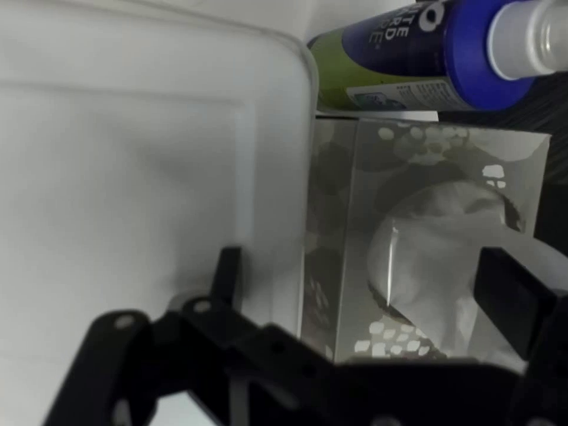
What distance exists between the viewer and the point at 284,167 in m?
0.152

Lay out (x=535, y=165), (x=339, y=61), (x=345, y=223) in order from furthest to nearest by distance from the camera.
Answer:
(x=339, y=61) > (x=535, y=165) > (x=345, y=223)

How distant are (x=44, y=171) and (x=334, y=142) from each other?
10.7cm

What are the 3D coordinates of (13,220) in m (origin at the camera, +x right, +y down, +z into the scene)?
(-0.086, 0.002, 0.136)

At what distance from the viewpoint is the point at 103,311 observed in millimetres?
150

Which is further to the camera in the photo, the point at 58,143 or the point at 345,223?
the point at 345,223

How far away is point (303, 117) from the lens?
0.491 ft

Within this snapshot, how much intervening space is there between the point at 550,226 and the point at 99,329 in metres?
1.585

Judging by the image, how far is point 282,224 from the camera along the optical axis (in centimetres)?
15.7

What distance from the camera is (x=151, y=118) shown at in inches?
5.45

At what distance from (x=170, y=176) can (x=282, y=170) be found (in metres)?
0.038

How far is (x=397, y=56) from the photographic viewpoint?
203 mm

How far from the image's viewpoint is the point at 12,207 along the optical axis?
0.135m

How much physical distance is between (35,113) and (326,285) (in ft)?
0.413

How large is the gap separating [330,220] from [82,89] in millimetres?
104

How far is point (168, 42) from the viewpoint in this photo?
133 millimetres

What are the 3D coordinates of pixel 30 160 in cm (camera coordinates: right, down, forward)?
(-7.9, -1.6, 13.4)

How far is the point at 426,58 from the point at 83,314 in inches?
6.67

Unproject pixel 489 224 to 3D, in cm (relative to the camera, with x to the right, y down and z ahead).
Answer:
(8.5, 0.5, 18.0)

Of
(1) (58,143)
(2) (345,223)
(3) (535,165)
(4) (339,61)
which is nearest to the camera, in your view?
(1) (58,143)

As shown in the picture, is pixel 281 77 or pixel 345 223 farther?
pixel 345 223

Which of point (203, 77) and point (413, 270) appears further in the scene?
point (413, 270)

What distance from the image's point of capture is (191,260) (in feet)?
0.501
